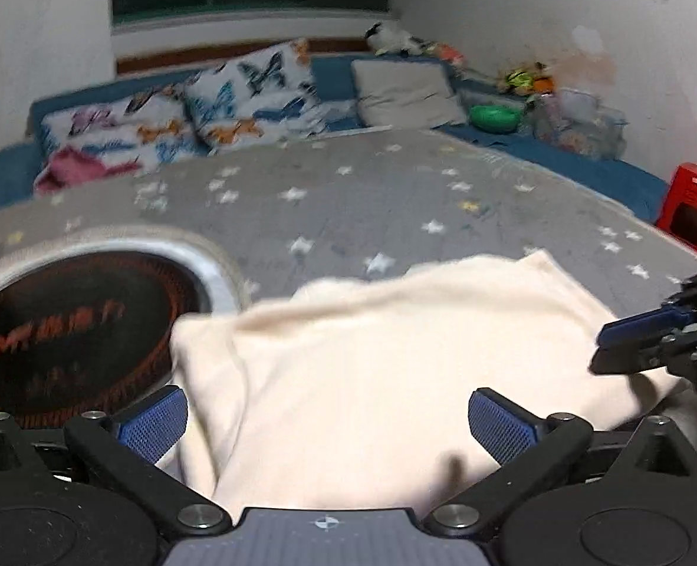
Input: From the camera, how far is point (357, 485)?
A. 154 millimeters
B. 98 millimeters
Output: A
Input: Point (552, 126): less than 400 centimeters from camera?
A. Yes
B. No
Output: A
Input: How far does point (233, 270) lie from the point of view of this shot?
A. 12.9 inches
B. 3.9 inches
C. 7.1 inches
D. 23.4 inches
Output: A
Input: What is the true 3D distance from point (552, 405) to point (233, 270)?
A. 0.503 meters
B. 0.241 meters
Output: B
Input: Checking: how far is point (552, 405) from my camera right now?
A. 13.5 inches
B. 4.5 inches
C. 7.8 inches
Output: C
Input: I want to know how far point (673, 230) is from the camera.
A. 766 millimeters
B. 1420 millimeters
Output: B
